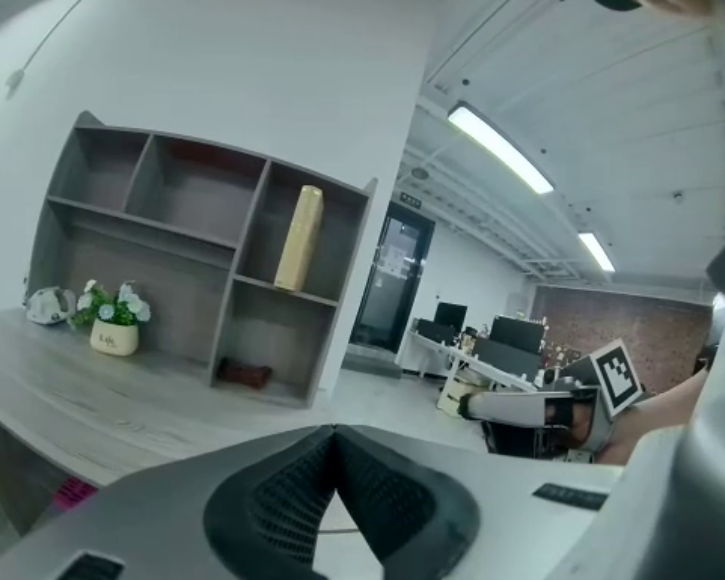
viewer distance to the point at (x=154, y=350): 477 millimeters
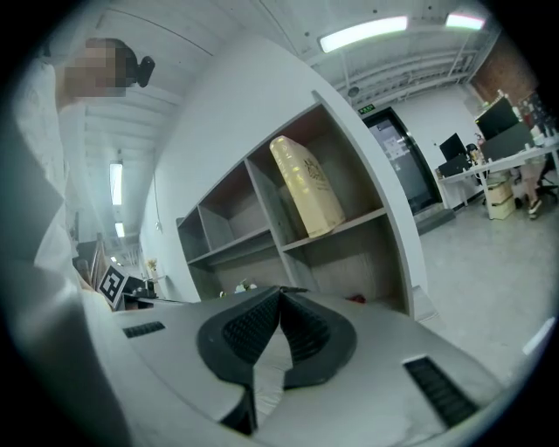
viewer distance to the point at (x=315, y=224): 244 millimeters
